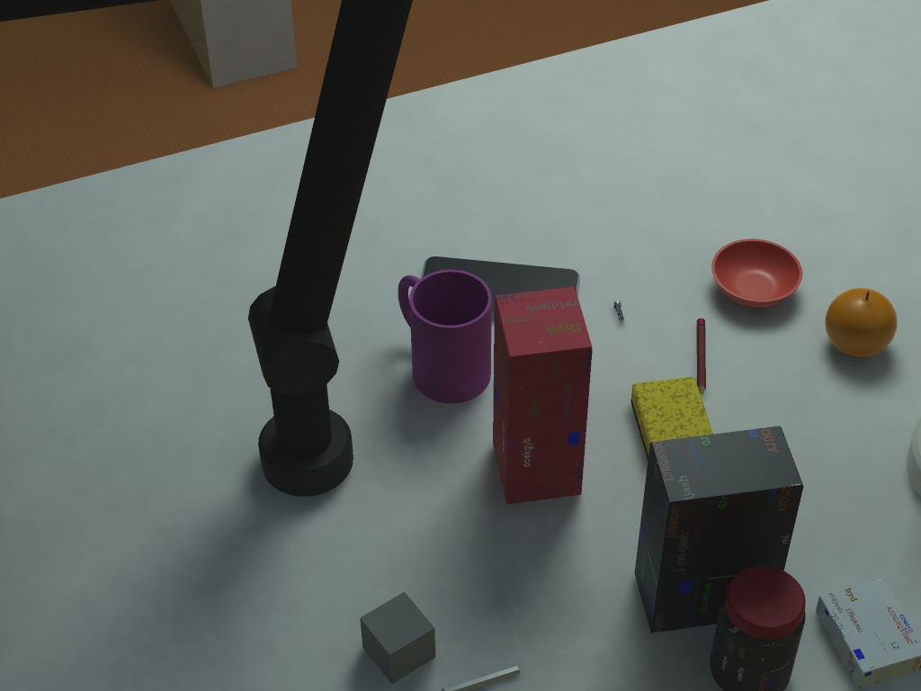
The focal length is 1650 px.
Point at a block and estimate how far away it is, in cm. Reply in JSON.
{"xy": [397, 637], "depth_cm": 128.9}
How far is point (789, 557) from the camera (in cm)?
139.1
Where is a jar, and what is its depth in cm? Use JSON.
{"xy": [758, 631], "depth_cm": 122.3}
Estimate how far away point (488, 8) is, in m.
3.21
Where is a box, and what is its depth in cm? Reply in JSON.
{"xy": [711, 520], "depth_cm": 123.8}
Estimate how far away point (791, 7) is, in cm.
192.9
